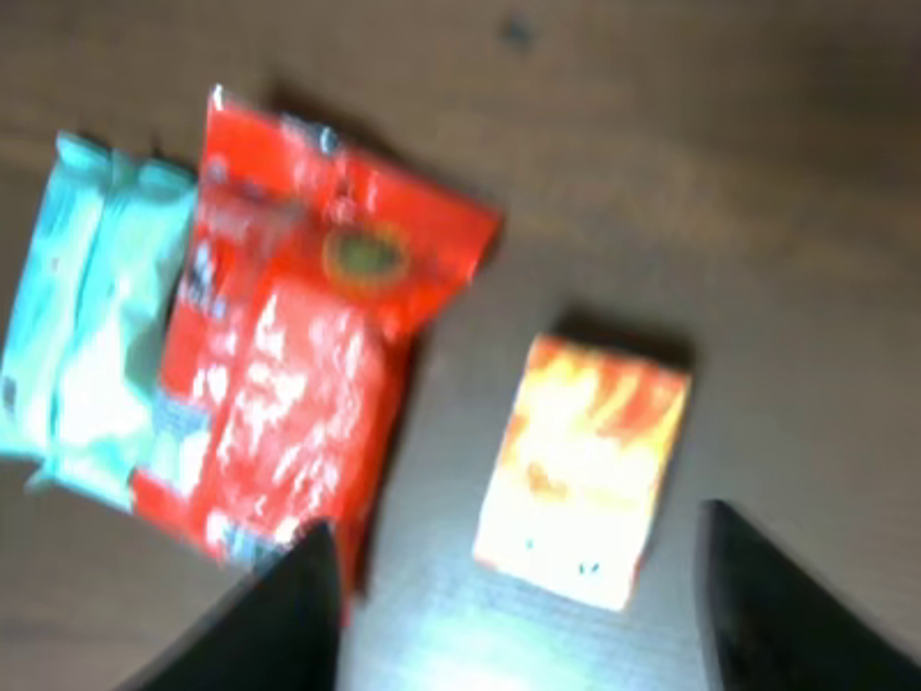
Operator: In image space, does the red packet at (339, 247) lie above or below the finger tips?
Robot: Above
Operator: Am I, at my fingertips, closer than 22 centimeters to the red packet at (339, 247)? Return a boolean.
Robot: True
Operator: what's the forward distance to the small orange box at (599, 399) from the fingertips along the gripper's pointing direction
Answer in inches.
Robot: Roughly 5.0 inches
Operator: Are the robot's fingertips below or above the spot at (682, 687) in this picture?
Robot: Above
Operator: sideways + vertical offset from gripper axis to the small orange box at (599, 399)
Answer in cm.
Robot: Right by 2.9 centimeters, down by 5.3 centimeters
